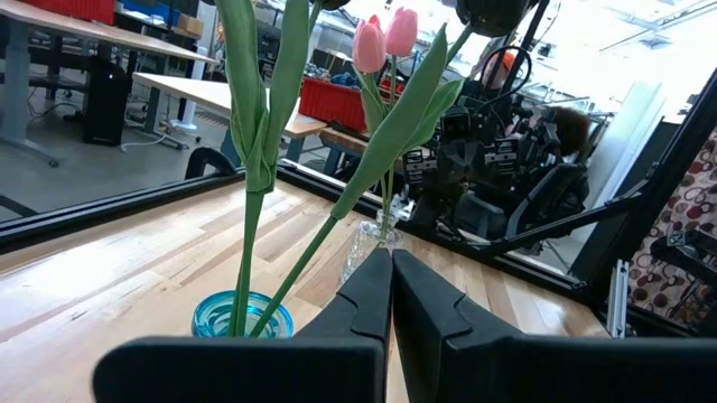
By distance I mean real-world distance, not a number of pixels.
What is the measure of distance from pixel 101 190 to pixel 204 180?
2.199m

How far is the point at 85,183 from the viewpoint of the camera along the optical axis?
92.16 inches

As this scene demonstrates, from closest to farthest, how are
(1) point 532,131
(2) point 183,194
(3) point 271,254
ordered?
(3) point 271,254, (2) point 183,194, (1) point 532,131

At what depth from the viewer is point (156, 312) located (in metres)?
0.333

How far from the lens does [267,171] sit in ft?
0.596

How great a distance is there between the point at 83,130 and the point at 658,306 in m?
4.824

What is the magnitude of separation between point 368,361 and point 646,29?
5905 mm

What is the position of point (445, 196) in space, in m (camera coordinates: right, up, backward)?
(0.173, 0.017, -0.745)

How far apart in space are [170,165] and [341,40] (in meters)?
3.199

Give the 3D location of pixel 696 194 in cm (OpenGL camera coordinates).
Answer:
(270.2, 8.3, -288.9)

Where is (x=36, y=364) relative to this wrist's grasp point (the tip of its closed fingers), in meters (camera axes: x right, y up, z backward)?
(-0.239, -0.094, -0.144)

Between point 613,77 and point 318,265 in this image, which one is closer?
point 318,265

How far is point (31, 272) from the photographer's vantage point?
0.328m

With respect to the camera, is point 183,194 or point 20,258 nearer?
point 20,258

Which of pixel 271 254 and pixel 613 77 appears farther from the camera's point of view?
pixel 613 77

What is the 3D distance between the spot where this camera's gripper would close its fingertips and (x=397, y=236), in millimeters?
378

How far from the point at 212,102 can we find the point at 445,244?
1210mm

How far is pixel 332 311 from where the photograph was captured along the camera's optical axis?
0.067 m

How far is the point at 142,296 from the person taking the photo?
1.137 ft

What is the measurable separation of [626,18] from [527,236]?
5205 millimetres

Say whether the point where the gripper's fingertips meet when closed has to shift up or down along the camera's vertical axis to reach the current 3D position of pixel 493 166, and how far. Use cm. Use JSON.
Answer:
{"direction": "up", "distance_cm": 8.1}

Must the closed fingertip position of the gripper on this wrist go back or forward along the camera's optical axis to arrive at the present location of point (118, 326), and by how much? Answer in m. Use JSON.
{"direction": "forward", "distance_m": 0.196}

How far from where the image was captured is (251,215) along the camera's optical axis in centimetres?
18.4

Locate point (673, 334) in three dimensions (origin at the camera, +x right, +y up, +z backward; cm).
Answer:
(61.1, -25.3, -70.0)

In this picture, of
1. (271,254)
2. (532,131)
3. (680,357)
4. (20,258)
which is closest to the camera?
(680,357)

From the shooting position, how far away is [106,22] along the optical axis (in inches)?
115.41

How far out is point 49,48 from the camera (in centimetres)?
288.0
